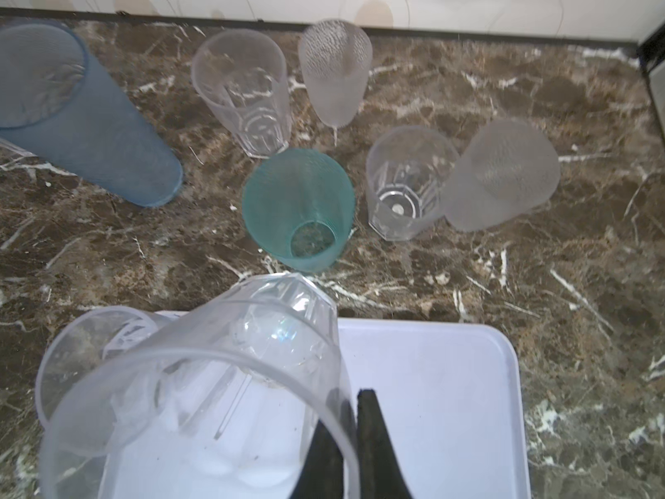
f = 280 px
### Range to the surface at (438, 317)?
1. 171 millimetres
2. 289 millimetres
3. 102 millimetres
2.

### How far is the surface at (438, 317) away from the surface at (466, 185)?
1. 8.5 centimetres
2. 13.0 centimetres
2.

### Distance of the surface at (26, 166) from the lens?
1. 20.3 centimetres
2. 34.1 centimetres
2.

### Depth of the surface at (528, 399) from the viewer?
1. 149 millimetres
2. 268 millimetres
2.

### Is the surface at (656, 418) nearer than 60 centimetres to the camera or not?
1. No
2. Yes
2.

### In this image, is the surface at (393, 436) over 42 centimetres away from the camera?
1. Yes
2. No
2.

